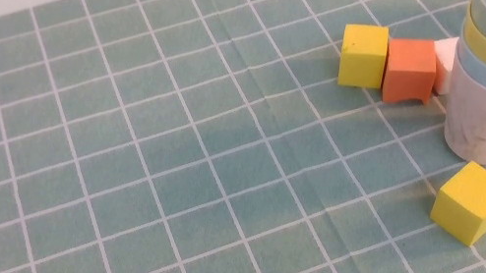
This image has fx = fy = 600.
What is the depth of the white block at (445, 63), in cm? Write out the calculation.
Real size: about 4.3 cm
Endpoints: (445, 93), (446, 38)
Size in the image = sqrt((446 - 445)^2 + (93 - 38)^2) = 55 px
Depth = focal length * real size / size in the image = 600 * 4.3 / 55 = 46.9 cm
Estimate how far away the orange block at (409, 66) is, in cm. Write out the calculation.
Real size: about 4.7 cm
Endpoints: (408, 99), (410, 39)
Size in the image = sqrt((410 - 408)^2 + (99 - 39)^2) = 60 px
Depth = focal length * real size / size in the image = 600 * 4.7 / 60 = 47.0 cm
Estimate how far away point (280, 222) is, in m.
0.437
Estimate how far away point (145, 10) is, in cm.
57.9
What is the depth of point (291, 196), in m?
0.449
